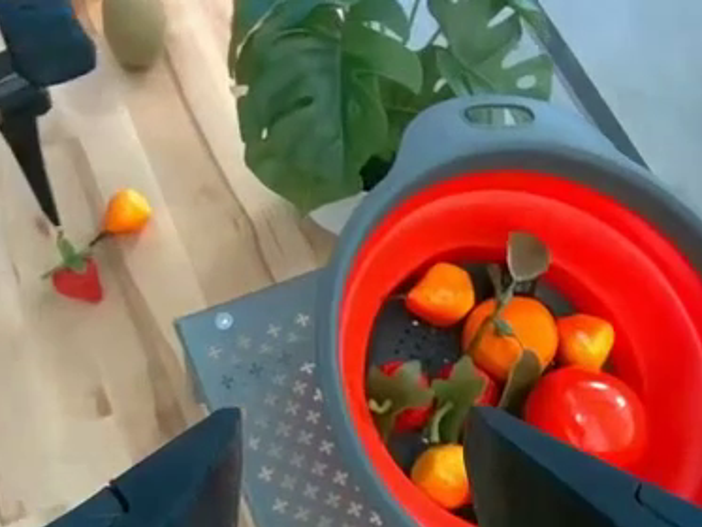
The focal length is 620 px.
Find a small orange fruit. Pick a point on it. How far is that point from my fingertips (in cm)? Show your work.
Where the fingertips would meet: pixel (368, 440), depth ≈ 10.9 cm
Small orange fruit: pixel (586, 332), depth ≈ 30.3 cm
Ahead = object depth - fingertip depth = 30.3 - 10.9 = 19.4 cm
Right of the fingertips ≈ 12.7 cm
Down from the fingertips ≈ -2.0 cm
Distance = √(ahead² + right² + down²) = √(19.4² + 12.7² + (-2.0)²) = 23.3 cm
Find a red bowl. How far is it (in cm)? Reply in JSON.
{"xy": [623, 275], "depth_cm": 30.1}
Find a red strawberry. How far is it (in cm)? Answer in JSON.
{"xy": [414, 416], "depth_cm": 27.7}
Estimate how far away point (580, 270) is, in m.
0.31
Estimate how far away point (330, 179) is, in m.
0.31
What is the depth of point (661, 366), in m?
0.29
